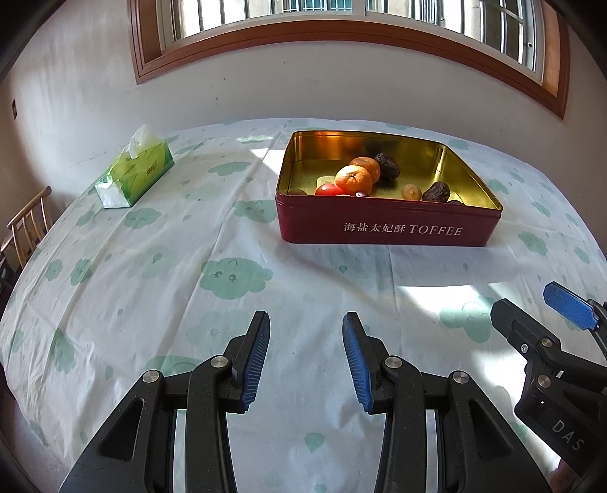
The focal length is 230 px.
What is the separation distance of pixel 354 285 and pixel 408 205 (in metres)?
0.081

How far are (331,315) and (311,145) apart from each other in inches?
10.00

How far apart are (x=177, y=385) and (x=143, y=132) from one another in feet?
1.354

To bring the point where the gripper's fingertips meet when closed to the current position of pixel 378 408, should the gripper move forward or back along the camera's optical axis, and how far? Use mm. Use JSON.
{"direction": "back", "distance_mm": 69}

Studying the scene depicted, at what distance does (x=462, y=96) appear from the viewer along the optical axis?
439mm

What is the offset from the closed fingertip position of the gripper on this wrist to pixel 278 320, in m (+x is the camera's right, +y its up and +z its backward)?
(-0.020, -0.012, -0.036)

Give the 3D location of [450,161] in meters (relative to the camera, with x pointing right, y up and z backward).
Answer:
(0.215, 0.141, -0.276)

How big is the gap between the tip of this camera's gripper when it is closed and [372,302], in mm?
67

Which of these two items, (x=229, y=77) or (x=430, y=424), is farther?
(x=229, y=77)

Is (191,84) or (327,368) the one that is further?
(191,84)

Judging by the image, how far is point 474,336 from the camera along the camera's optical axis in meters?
0.144

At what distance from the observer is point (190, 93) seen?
0.562 metres

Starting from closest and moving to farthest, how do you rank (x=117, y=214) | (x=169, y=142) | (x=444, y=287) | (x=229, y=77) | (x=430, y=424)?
(x=430, y=424)
(x=444, y=287)
(x=117, y=214)
(x=169, y=142)
(x=229, y=77)

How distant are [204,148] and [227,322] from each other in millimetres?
398

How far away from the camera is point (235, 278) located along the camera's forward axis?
0.194m

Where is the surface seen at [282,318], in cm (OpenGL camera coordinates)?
(-1.7, -4.6, -16.8)

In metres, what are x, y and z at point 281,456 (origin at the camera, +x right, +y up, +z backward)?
(-0.014, -0.120, -0.101)

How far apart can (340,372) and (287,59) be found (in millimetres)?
713

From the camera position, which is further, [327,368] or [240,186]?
[240,186]

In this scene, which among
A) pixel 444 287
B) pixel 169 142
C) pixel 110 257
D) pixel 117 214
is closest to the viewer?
pixel 444 287

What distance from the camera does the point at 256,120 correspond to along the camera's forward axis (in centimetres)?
50.2

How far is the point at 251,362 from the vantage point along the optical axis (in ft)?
0.262

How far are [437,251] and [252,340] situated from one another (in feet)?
0.645

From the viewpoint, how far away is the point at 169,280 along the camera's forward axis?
193mm

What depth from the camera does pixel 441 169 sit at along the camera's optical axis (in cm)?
30.8

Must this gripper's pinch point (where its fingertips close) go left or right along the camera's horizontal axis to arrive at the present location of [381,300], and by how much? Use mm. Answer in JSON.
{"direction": "right", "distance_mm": 60}

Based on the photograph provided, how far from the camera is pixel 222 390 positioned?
0.065 meters
